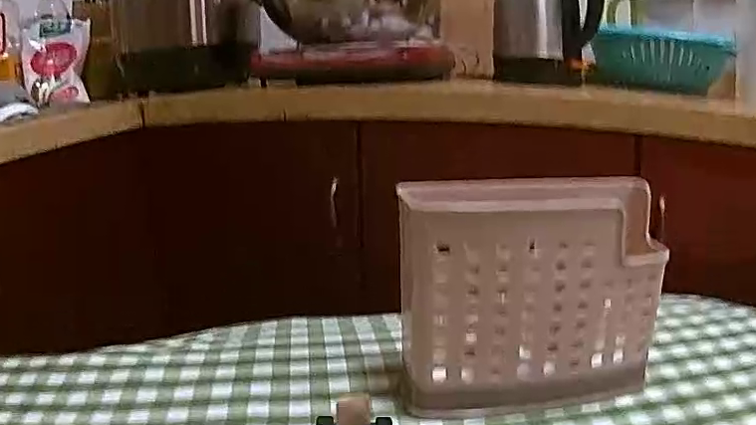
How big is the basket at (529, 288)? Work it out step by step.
Actual size ≈ 15.3 cm
Opposite edges: (531, 180), (539, 404)
Size in pixels = √((539 - 531)² + (404 - 180)²) = 224 px
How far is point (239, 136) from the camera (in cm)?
84.7
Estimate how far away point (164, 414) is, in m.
0.41
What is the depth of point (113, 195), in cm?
84.9
